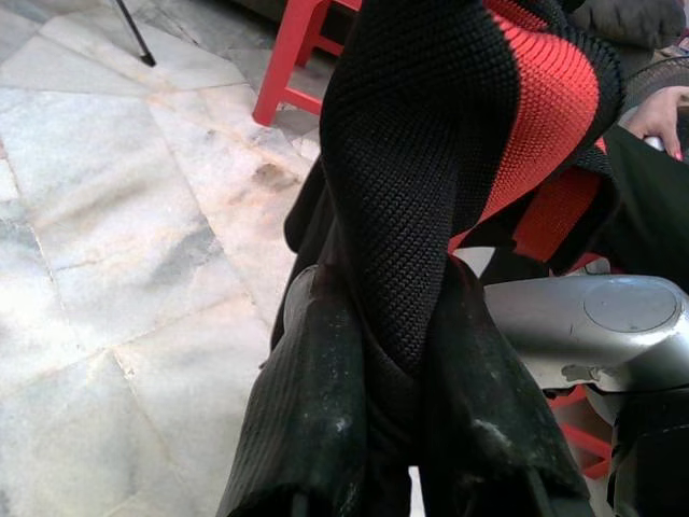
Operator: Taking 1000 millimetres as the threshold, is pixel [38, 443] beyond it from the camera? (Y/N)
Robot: N.
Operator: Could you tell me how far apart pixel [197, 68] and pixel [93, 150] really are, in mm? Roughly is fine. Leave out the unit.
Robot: 420
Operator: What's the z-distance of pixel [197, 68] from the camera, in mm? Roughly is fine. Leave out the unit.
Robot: 1227
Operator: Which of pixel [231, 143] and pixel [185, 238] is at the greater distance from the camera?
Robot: pixel [231, 143]
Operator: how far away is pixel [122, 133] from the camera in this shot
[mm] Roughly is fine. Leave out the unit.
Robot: 1023
